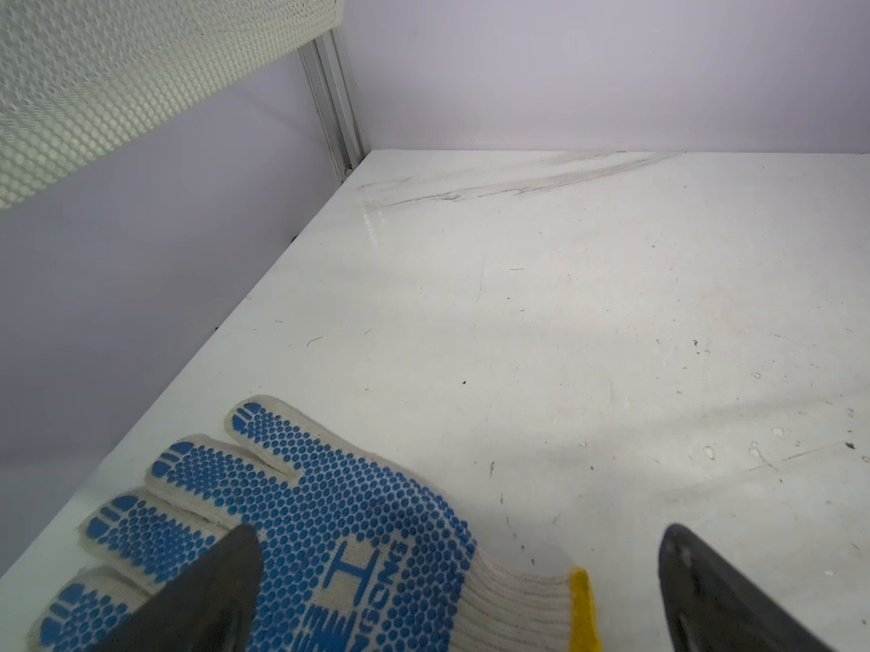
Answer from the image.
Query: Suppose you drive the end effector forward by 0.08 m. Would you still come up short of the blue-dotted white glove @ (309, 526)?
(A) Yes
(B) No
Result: B
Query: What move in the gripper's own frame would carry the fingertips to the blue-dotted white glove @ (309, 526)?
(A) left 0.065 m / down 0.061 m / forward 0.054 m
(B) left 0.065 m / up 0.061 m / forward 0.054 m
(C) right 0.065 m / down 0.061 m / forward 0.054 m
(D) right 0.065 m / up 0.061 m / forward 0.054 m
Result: A
